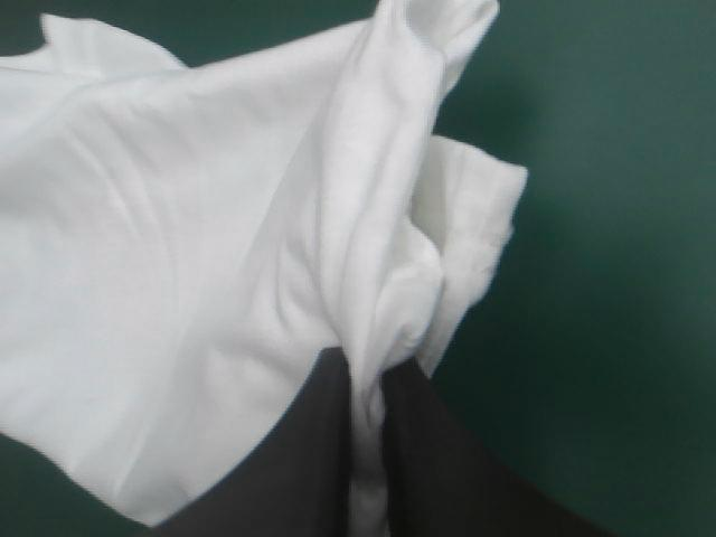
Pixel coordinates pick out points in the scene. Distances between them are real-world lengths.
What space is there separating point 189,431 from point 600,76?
17.9cm

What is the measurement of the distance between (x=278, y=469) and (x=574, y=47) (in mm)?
146

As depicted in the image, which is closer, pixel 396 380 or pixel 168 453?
pixel 396 380

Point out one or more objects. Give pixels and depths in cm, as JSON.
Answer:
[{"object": "T-shirt", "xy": [191, 224], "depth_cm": 21.2}]

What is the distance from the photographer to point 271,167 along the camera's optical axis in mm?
195

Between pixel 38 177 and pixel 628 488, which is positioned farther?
pixel 38 177

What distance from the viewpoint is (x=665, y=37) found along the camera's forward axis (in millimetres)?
154

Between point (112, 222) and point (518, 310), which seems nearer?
point (518, 310)

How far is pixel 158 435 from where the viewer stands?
209 millimetres

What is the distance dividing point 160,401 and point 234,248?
6.7 cm

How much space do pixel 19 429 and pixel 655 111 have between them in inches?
10.55

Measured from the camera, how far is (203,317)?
0.672 feet

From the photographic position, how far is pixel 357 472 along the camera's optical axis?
0.110 meters

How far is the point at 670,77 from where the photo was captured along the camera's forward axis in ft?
0.505

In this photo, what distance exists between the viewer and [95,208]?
232 millimetres

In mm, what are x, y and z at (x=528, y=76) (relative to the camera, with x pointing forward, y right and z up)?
(170, 52, 51)

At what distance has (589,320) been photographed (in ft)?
0.540

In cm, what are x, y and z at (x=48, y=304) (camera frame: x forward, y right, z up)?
(24.4, -13.5, -2.7)
